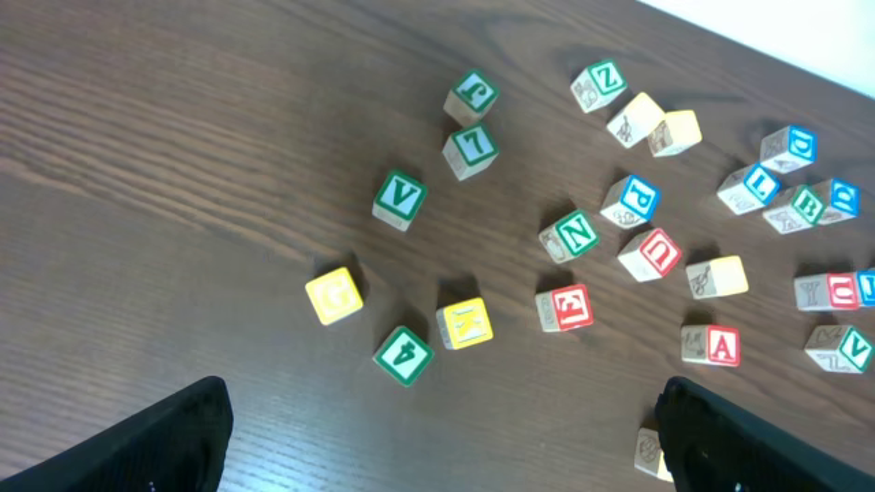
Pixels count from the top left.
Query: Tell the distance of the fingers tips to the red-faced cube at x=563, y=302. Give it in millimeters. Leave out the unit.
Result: 254
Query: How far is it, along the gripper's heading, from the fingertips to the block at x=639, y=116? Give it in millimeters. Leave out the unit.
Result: 320
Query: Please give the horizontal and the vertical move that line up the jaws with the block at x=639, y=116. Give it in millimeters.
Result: right: 170; up: 5
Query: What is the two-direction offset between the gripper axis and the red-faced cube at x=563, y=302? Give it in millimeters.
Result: right: 92; down: 111
